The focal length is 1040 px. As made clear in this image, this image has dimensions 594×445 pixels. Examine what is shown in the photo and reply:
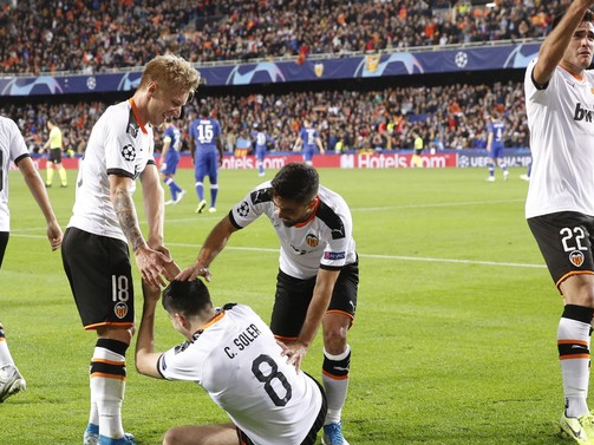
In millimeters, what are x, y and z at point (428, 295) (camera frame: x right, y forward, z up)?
(1371, 11050, -767)

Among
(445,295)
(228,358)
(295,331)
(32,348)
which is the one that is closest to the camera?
(228,358)

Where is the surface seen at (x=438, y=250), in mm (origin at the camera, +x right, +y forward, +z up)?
(2021, 15051, -403)

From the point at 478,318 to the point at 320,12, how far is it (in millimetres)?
47942

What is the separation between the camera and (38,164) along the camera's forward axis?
55733 millimetres

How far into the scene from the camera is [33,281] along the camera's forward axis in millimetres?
12424

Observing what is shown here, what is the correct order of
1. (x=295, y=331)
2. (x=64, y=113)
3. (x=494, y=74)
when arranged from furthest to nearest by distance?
(x=64, y=113), (x=494, y=74), (x=295, y=331)

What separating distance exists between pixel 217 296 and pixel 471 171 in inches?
1265

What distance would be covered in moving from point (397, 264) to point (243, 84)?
43492 millimetres

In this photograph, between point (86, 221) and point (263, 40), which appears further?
point (263, 40)

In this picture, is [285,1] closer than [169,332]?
No

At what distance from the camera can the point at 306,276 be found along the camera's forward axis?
232 inches

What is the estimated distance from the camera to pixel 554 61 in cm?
555

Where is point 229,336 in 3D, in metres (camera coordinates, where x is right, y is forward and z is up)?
(-0.32, 4.93, -0.54)

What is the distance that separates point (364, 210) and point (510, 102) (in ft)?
92.4

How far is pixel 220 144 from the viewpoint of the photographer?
2411 centimetres

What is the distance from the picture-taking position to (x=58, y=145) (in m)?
32.5

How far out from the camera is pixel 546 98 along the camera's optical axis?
6026 millimetres

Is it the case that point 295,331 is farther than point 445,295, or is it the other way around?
point 445,295

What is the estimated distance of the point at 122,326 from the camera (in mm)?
5542

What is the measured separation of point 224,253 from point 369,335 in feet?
21.1

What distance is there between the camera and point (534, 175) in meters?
6.27

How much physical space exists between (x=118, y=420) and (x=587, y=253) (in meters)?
2.71
